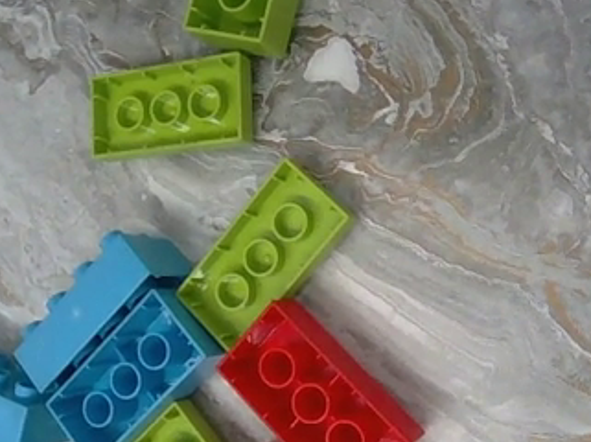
Reading this image like a line of Arabic text, which would you reach first, the blue brick at column 159, row 354 or the red lego at column 293, row 372?
a: the blue brick
b: the red lego
b: the red lego
Turning the camera which way, left or right, would succeed in moving the blue brick at column 159, row 354 toward the centre of the frame?
a: left
b: right
a: left
